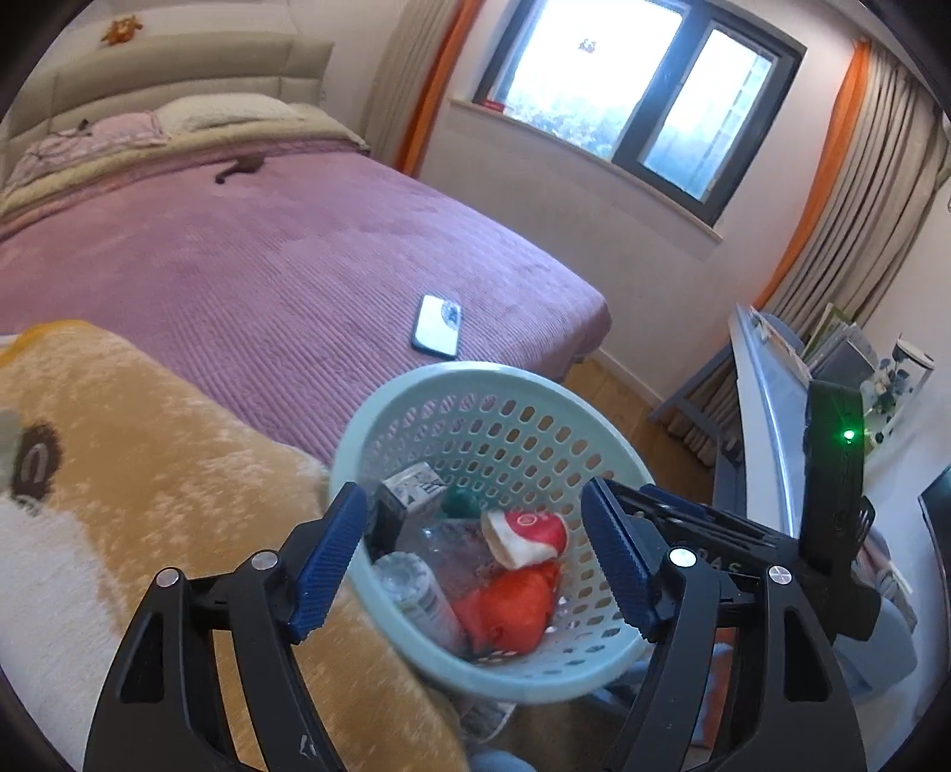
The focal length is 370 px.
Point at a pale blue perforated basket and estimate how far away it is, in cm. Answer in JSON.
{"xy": [416, 386], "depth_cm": 26.6}
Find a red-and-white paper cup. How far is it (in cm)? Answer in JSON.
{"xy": [526, 535], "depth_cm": 32.8}
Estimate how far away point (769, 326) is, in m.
1.00
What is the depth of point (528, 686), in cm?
14.2
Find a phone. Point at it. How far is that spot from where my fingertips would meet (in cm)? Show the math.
Where the fingertips would meet: pixel (476, 489), depth ≈ 13.1 cm
Phone: pixel (438, 325), depth ≈ 62.3 cm
Forward = object depth - fingertip depth = 62.3 - 13.1 = 49.2 cm
Right of the fingertips ≈ -6.6 cm
Down from the fingertips ≈ -15.3 cm
Total distance = sqrt(forward^2 + right^2 + down^2) = sqrt(49.2^2 + (-6.6)^2 + (-15.3)^2) = 51.9 cm
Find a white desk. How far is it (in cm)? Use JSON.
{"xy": [767, 380], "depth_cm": 65.1}
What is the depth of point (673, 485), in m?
1.44
